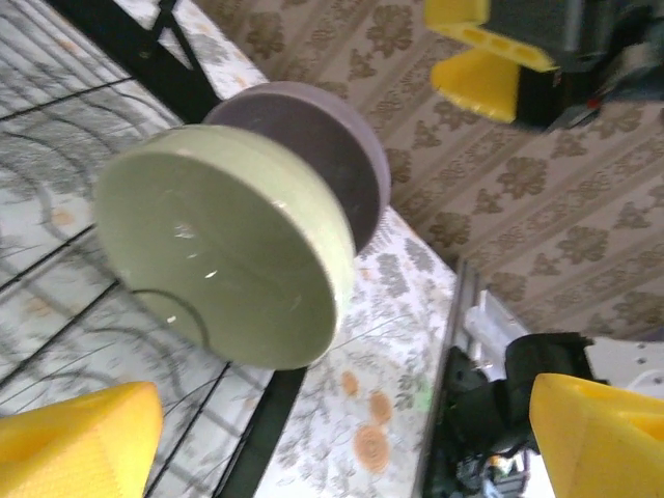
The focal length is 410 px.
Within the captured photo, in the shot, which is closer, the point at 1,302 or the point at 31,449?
the point at 31,449

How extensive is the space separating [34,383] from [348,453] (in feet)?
0.74

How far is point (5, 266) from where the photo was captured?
24.2cm

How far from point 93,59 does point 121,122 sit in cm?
8.0

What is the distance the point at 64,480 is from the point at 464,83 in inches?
11.11

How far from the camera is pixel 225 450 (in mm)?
266

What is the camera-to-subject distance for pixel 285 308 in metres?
0.27

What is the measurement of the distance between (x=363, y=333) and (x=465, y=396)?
126 mm

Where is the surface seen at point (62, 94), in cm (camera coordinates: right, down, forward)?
(-23.0, -13.0, 33.6)

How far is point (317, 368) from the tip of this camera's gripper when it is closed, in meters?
0.27

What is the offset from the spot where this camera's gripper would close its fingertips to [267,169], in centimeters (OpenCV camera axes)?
(-3.3, -7.1, 9.3)

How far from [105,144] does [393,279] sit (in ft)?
1.12

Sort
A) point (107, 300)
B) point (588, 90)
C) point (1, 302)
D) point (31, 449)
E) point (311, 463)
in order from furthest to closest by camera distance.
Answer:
point (311, 463)
point (107, 300)
point (1, 302)
point (588, 90)
point (31, 449)

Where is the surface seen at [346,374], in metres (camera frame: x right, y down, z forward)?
(0.010, 0.115, 0.372)

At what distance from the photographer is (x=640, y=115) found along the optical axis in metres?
0.50

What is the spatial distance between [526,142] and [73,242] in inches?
21.67

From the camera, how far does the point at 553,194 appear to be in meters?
0.58

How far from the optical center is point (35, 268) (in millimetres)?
252

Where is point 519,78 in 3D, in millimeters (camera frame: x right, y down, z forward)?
(117, -109, 256)

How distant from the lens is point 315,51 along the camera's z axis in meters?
0.60

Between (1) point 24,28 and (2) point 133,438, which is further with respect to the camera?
(1) point 24,28

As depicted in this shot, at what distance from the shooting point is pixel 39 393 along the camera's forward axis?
0.22 m

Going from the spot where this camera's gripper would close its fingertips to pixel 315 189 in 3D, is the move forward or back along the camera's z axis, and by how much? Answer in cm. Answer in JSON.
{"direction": "forward", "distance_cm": 11.1}

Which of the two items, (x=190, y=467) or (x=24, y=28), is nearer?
(x=190, y=467)

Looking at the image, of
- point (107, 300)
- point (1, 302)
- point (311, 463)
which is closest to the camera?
point (1, 302)

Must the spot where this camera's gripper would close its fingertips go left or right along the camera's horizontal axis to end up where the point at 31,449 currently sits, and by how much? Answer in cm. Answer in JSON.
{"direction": "left", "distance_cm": 5.6}

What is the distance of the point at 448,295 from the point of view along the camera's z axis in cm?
58.3
